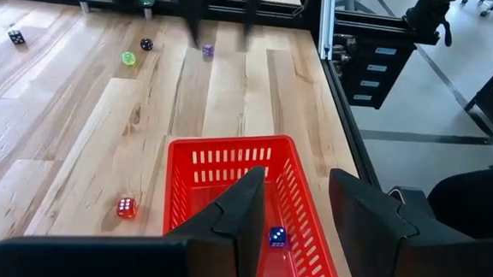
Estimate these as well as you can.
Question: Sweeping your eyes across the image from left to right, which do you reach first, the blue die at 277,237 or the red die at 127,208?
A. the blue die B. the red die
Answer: B. the red die

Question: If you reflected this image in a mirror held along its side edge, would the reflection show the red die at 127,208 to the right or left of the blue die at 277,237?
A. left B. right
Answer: B. right

